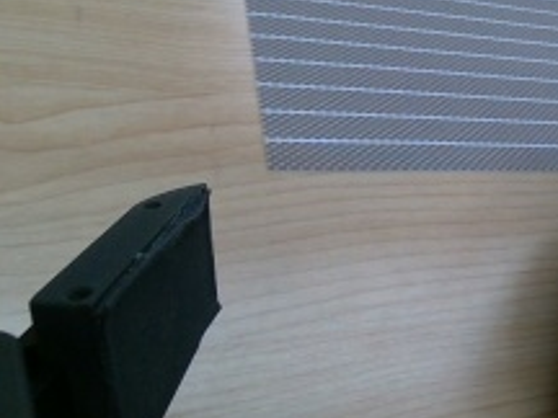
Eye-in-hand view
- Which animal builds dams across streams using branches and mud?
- The beaver.
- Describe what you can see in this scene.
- A black gripper finger reaches in from the lower left over a light wood-grain surface. At the upper right lies a grey woven mat with pale stripes. There is a dark shadowy area along the lower right edge.
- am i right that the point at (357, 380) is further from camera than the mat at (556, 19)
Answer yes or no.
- No
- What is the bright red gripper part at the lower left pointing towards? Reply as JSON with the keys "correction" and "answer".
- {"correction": "The gripper part at the lower left is black, not bright red.", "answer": "It points up and to the right, over the wooden surface."}
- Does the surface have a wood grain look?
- Yes, it does.
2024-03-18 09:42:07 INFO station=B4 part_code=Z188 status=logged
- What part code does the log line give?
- Z188
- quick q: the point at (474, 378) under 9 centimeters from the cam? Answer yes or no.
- No
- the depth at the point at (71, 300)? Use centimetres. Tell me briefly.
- 7.0 centimeters.
